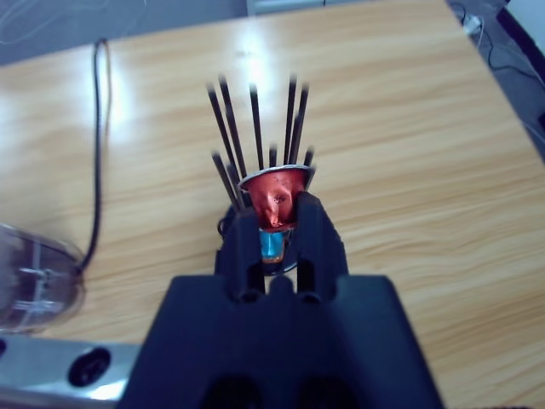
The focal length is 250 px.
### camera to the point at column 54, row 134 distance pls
341 millimeters

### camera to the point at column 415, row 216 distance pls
318 millimeters

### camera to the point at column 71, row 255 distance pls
284 millimeters

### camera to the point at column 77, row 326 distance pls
272 millimeters

